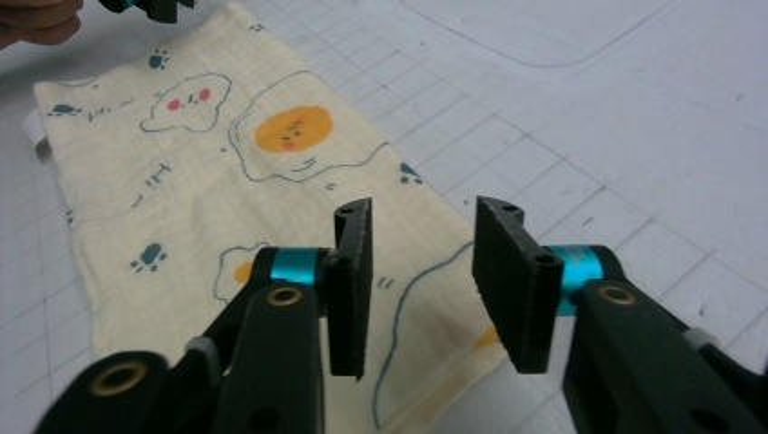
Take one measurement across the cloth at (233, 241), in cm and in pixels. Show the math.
Physical size ≈ 16.1 cm
Edge pixels: (84, 281), (430, 189)
Size in the image = √((430 - 84)² + (281 - 189)²) = 358 px
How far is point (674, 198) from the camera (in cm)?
14.0
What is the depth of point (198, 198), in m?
0.192
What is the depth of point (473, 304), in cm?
12.0
